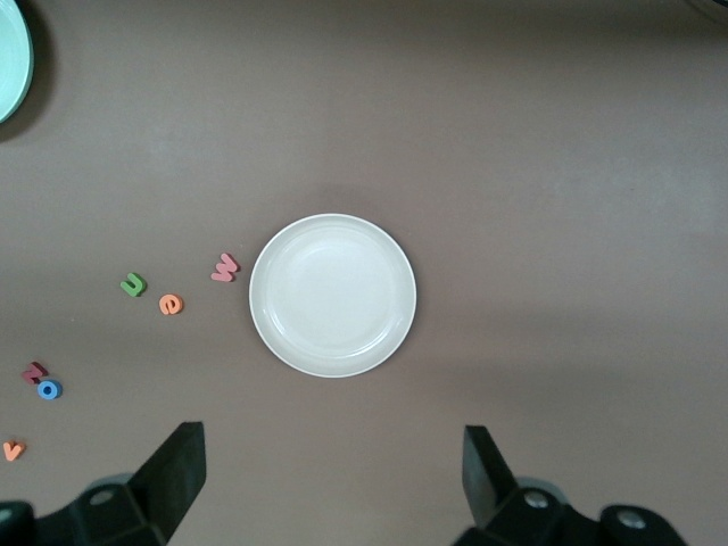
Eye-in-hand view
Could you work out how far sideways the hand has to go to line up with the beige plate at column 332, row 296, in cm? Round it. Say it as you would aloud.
three centimetres to the left
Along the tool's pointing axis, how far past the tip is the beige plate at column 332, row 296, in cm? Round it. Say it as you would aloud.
thirty-eight centimetres
